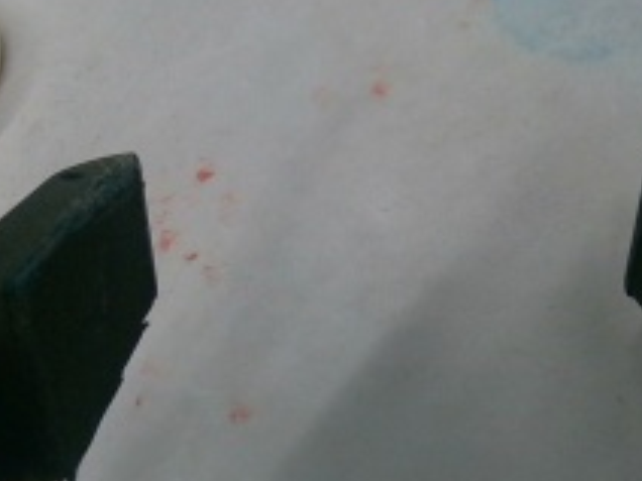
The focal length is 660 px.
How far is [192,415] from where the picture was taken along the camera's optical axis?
0.132 metres

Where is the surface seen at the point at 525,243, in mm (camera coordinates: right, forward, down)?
(37, 118, 1)

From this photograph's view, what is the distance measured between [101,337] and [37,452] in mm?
17

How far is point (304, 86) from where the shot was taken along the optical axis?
0.155 meters

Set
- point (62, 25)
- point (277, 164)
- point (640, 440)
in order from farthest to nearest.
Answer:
point (62, 25), point (277, 164), point (640, 440)

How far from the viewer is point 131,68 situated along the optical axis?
0.184 meters

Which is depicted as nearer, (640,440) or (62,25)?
(640,440)

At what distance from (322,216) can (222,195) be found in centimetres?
2.7

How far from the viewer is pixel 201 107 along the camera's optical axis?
16.7 cm

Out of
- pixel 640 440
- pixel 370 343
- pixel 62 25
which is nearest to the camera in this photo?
pixel 640 440

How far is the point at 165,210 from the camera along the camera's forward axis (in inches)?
6.18

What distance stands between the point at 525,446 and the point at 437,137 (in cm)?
6.3

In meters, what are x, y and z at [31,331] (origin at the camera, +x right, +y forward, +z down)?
(-0.031, 0.072, 0.010)

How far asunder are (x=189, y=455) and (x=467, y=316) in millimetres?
60

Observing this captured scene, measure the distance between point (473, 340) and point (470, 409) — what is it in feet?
0.040

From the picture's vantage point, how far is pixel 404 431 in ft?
0.372

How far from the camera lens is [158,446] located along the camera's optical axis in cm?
13.2

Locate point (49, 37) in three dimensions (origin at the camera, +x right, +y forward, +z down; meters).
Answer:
(-0.084, 0.207, -0.063)

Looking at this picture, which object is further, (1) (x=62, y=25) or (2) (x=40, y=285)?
(1) (x=62, y=25)

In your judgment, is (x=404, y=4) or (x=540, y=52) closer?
(x=540, y=52)

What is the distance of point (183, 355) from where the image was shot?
0.453ft

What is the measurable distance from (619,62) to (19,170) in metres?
0.155

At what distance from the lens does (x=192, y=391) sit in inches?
5.27
